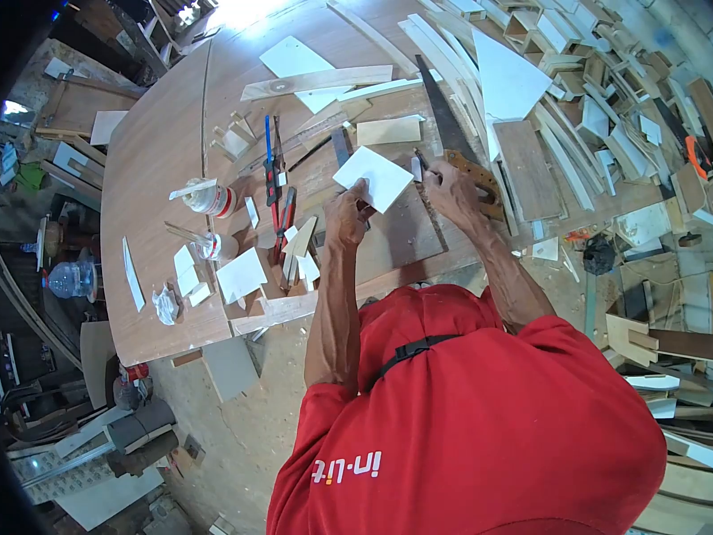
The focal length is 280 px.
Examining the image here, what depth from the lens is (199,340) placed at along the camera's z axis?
676 mm

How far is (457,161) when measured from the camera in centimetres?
49.1

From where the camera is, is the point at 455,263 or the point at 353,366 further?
the point at 455,263

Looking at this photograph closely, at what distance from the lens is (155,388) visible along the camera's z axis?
1757 millimetres

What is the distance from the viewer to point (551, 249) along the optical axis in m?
1.084

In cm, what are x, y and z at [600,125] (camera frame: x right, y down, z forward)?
(55.9, -35.1, 38.5)

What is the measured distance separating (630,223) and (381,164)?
0.632 m

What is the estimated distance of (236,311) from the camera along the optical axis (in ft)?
1.912

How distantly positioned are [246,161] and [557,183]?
29.72 inches

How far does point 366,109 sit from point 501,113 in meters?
0.306

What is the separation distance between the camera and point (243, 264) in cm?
55.2

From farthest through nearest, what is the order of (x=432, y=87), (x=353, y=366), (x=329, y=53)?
(x=329, y=53) > (x=432, y=87) > (x=353, y=366)

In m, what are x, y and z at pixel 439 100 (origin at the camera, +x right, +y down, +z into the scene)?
(0.177, -0.382, 0.518)

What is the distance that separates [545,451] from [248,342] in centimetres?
160.2

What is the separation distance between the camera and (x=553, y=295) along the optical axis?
1.135m

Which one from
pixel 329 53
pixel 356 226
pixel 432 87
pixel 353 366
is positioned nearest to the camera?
pixel 353 366

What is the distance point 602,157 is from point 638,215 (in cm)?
19.6

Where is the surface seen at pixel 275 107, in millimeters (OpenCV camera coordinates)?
(-229, -427, 627)

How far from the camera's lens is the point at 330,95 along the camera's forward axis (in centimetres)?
57.4

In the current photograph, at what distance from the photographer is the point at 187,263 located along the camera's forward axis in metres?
0.623

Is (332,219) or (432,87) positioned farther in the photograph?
(432,87)

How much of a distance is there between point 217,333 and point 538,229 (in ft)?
2.648

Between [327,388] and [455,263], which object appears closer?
[327,388]
